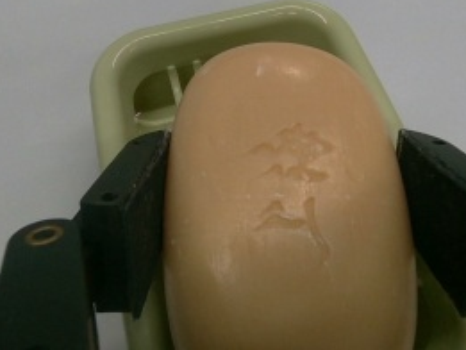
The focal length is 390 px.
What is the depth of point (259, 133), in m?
0.082
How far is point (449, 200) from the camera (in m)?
0.075
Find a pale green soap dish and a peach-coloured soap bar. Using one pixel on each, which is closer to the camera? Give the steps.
Pale green soap dish: pixel (149, 63), depth ≈ 12.5 cm
Peach-coloured soap bar: pixel (291, 274), depth ≈ 7.0 cm
Comparison: 7.0 < 12.5
Answer: peach-coloured soap bar
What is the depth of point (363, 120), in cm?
8.7
